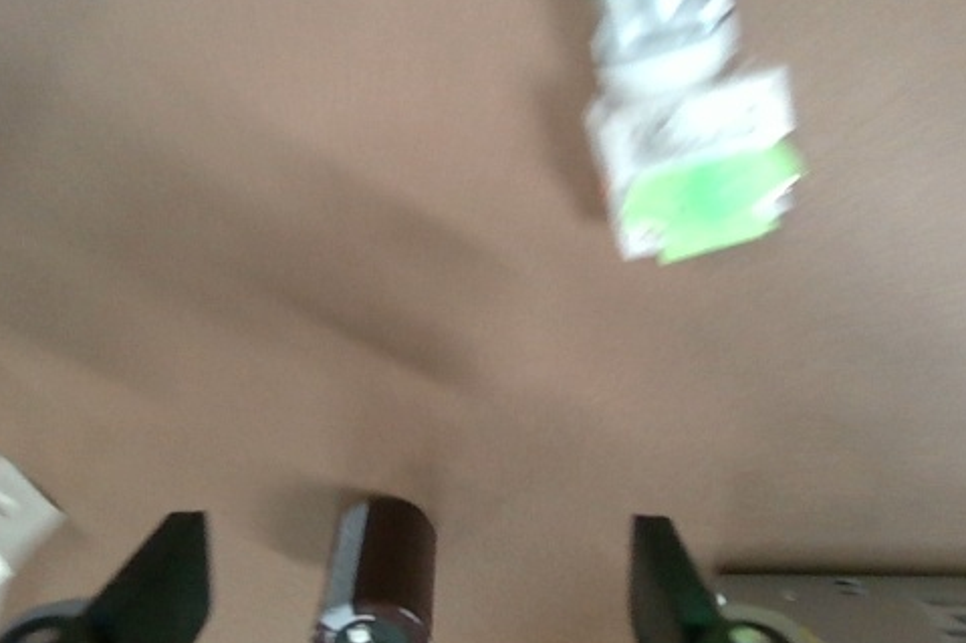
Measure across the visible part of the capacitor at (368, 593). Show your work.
True size ≈ 2.7 cm
Opposite edges: (326, 591), (432, 596)
Size in pixels = √((432 - 326)² + (596 - 591)²) = 106 px
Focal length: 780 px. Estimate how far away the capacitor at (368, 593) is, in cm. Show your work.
Distance = focal length × true size / size in pixels = 780 × 2.7 / 106 = 19.9 cm
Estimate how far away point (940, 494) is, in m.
0.227
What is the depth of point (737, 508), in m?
0.228
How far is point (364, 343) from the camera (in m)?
0.211
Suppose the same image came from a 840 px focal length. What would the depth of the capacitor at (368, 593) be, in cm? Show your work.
Distance = focal length × true size / size in pixels = 840 × 2.7 / 106 = 21.4 cm
